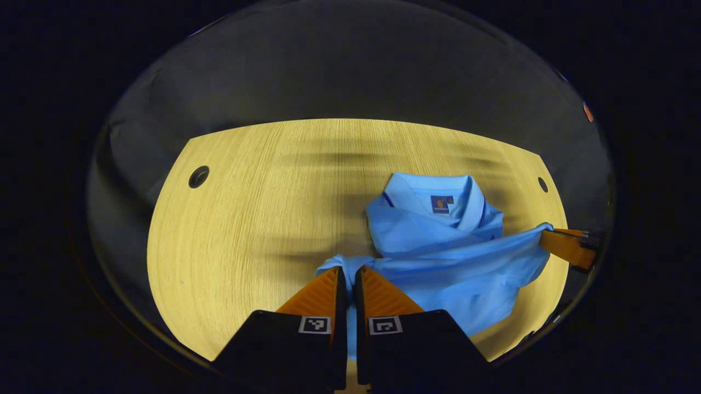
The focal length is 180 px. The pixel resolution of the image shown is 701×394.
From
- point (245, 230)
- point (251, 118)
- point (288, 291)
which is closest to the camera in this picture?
point (288, 291)

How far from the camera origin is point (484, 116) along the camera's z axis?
0.27 metres

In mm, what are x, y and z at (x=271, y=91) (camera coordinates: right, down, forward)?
(-142, -226, 232)

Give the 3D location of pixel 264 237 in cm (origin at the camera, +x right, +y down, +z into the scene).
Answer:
(-11.4, 5.4, 20.8)

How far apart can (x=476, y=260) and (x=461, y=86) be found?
0.33 m

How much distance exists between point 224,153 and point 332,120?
0.23 meters

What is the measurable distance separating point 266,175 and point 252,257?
0.468ft

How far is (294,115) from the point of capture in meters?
0.30

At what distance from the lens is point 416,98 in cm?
25.9

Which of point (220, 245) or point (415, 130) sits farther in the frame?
point (415, 130)

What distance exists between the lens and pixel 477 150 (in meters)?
0.31

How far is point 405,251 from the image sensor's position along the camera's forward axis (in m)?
0.19

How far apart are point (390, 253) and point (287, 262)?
124mm

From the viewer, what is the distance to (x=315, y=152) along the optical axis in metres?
0.28

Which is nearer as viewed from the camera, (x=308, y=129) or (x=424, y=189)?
(x=424, y=189)

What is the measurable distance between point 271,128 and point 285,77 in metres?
0.13

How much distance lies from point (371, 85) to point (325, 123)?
0.12m

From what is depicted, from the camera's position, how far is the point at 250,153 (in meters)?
0.27

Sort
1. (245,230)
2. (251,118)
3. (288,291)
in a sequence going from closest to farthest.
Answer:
(288,291) → (245,230) → (251,118)

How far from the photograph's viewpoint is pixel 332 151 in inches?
10.99

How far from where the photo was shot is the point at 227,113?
253mm

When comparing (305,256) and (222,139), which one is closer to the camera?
(305,256)

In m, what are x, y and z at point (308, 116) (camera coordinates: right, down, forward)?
(-0.086, -0.196, 0.308)
